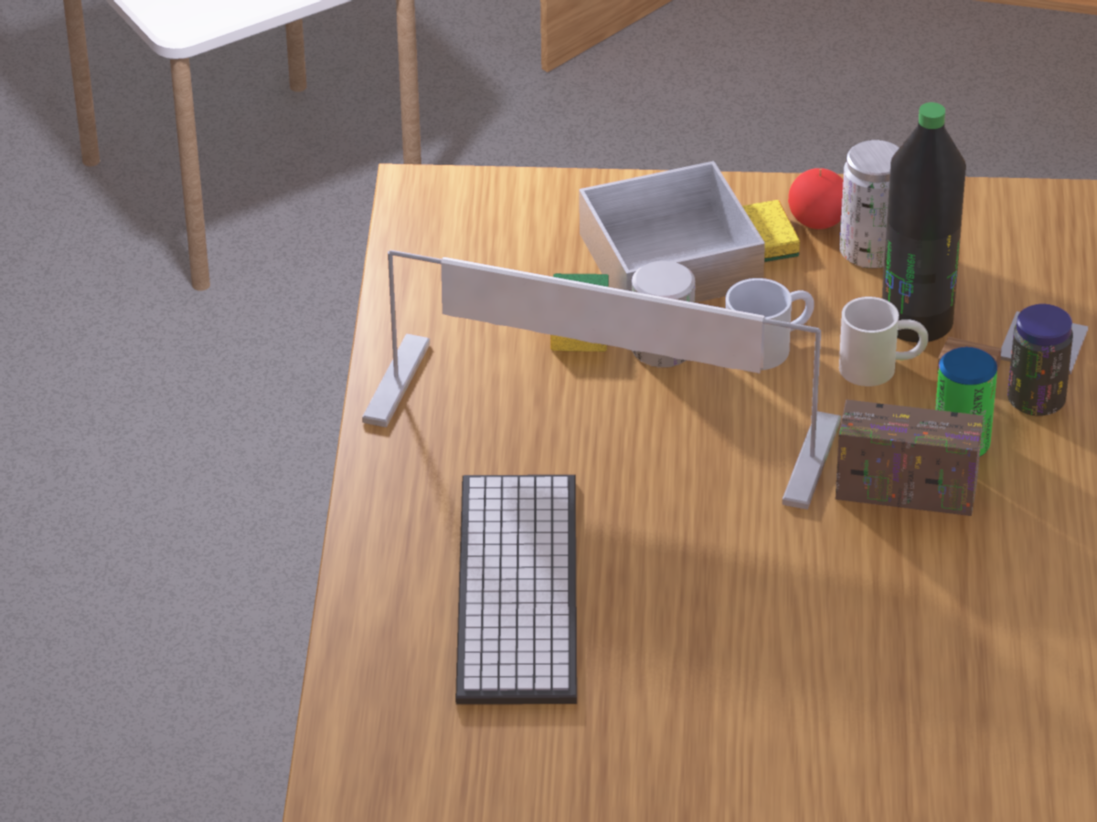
the mug at pixel (873, 341) camera range: 4.13 m
real distance the surface at (763, 165) to the jar at pixel (1040, 360): 1.64 m
depth of the keyboard at pixel (517, 591): 3.90 m
the surface at (392, 374) vs the surface at (763, 165) nearer: the surface at (392, 374)
camera range to the jar at pixel (1040, 360): 4.07 m
the mug at pixel (873, 341) → the can at pixel (968, 386) length: 0.17 m
camera range to the can at pixel (968, 386): 4.00 m
depth of the surface at (818, 450): 4.07 m
